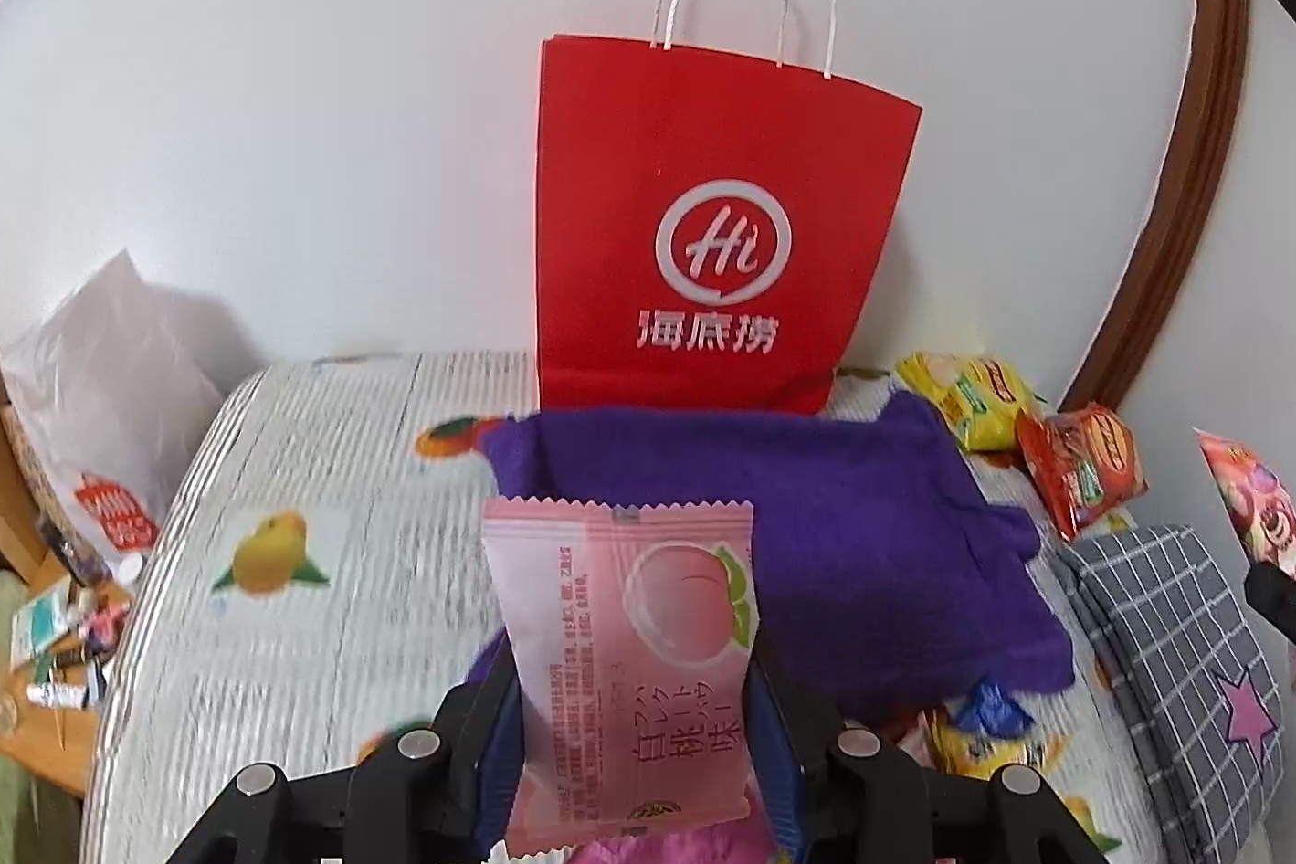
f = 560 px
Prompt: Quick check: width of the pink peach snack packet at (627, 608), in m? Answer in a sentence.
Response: The width across the pink peach snack packet at (627, 608) works out to 0.041m.

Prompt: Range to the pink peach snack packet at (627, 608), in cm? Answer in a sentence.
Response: The pink peach snack packet at (627, 608) has a depth from the camera of 9.8cm.

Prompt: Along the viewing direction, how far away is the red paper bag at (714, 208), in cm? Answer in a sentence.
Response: From the viewpoint of this photo, the red paper bag at (714, 208) is 29.5cm away.

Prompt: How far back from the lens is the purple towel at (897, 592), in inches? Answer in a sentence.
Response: The estimated depth of the purple towel at (897, 592) from the camera is 13.3in.

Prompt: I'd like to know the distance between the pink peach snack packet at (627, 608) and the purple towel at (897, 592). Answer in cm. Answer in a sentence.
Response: A straight line from the pink peach snack packet at (627, 608) to the purple towel at (897, 592) would be 30.0cm long.

